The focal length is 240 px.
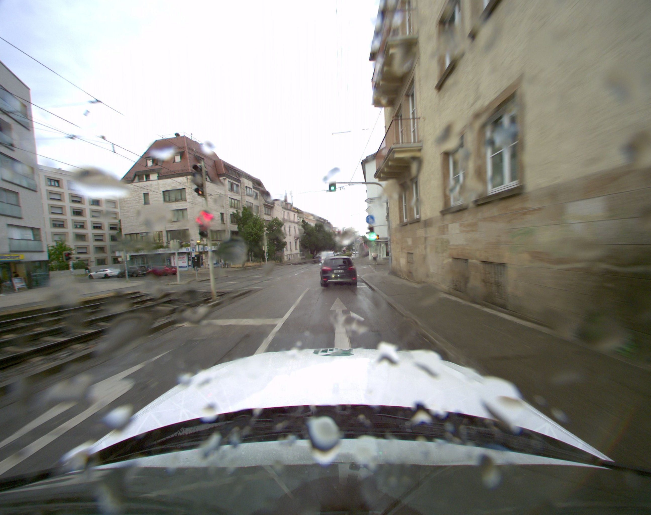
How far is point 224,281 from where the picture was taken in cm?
1832

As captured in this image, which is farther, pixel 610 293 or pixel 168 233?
pixel 168 233

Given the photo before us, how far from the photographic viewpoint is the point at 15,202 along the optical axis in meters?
21.1

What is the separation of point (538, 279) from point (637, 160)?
2.06 meters

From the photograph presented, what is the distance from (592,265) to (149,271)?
137 feet

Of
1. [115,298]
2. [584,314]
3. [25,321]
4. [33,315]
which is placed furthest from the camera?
[115,298]

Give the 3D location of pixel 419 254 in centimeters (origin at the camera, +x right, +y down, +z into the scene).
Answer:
(369, -7, 1004)

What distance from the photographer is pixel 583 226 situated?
3.39 meters

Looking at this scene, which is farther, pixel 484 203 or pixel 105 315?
pixel 105 315

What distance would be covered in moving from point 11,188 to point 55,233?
4140cm

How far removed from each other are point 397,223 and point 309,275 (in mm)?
8626

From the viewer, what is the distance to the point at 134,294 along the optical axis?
12.9 meters

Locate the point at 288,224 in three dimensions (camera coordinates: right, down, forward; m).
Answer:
(-11.51, -8.43, 66.88)

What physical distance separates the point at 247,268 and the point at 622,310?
3582 centimetres

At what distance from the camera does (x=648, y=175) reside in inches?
105

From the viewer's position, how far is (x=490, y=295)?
5.59m

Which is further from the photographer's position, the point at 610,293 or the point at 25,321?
the point at 25,321

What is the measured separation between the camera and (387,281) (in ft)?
37.5

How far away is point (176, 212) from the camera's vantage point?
39.0 metres

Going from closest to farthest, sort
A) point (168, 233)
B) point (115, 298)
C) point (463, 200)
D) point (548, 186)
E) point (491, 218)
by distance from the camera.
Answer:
point (548, 186)
point (491, 218)
point (463, 200)
point (115, 298)
point (168, 233)

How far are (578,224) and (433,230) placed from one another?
16.4ft

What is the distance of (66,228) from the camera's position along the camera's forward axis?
51437 millimetres

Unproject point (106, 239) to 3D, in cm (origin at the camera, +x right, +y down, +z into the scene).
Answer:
(-5391, -402, 5864)
